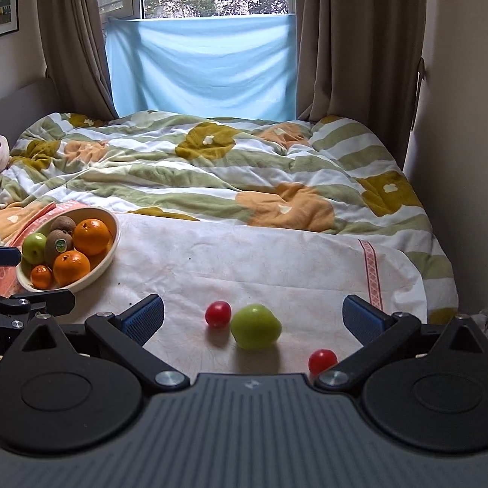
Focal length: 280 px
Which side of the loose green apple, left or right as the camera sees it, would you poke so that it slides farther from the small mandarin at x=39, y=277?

left

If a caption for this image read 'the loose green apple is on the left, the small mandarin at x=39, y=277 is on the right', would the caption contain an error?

yes

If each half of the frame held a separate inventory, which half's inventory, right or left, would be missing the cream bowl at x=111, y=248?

right

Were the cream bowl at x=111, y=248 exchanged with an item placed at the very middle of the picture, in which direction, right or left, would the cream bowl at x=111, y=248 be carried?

right

